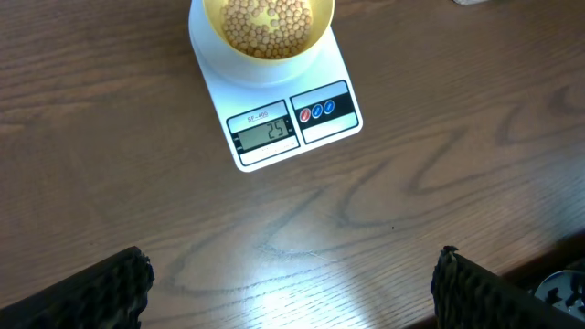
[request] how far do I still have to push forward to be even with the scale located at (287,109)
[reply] About 0.252 m
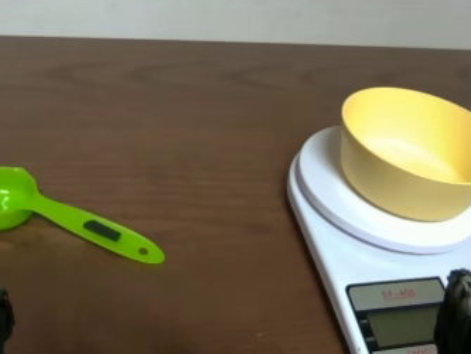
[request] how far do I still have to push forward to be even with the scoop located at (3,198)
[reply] About 0.200 m
